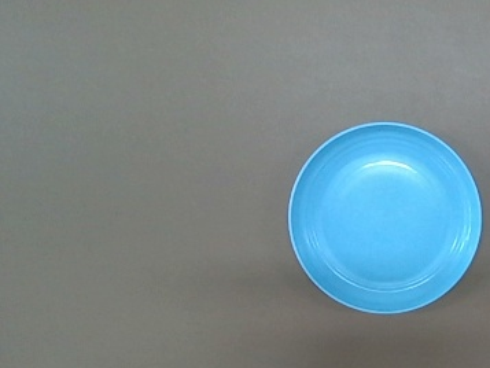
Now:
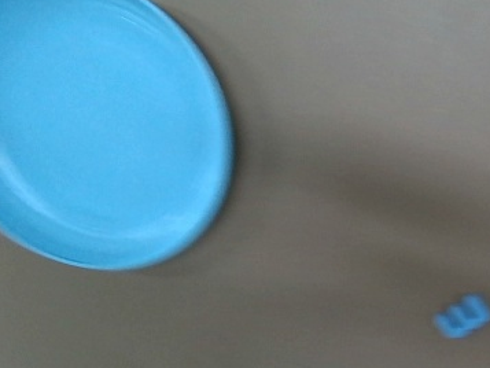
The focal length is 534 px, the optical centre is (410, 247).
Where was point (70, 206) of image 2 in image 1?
[375, 276]
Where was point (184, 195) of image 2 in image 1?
[450, 243]
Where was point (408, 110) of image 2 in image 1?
out of view
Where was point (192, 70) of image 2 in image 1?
[441, 161]
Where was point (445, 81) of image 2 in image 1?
out of view
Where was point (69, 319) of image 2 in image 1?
[381, 361]
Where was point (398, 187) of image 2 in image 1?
out of view
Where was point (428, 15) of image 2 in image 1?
out of view
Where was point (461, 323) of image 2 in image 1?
out of view
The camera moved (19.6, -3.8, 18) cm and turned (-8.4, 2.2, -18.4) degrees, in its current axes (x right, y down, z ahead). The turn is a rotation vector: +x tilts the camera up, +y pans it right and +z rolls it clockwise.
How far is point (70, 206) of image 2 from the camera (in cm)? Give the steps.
In image 1: (375, 276)
Lens distortion: small
Corrected for the turn = (375, 276) rotated by (8.4, -2.2, 18.4) degrees = (360, 183)
Shift in x = 360 − 70 = 290 px
Pixels from centre = 360 − 410 = -50 px
Depth = (focal length × move right − pixels from centre × move ahead) ÷ shift = (534 × 19.6 − (-50) × 18) ÷ 290 = (10466.4 − (-900)) ÷ 290 = 11366.4 ÷ 290 = 39.2 cm
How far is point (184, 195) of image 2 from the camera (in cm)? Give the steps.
In image 1: (450, 243)
Lens distortion: small
Corrected for the turn = (450, 243) rotated by (8.4, -2.2, 18.4) degrees = (442, 175)
Shift in x = 442 − 184 = 258 px
Pixels from centre = 442 − 410 = 32 px
Depth = (focal length × move right − pixels from centre × move ahead) ÷ shift = (534 × 19.6 − 32 × 18) ÷ 258 = (10466.4 − 576) ÷ 258 = 9890.4 ÷ 258 = 38.3 cm
